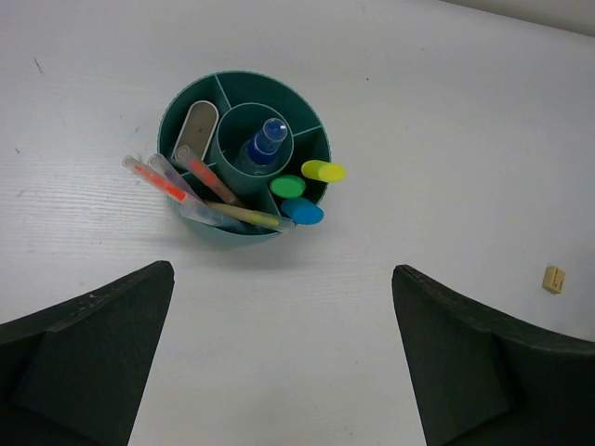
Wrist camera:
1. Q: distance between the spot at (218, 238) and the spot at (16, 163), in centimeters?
Approximately 19.8 cm.
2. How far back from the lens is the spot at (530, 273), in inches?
Approximately 19.6 in.
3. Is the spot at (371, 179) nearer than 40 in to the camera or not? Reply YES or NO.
YES.
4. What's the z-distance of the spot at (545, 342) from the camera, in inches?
Approximately 2.7 in.
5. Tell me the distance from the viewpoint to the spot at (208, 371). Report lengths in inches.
Approximately 13.9 in.
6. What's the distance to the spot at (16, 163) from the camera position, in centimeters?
Approximately 33.4 cm.
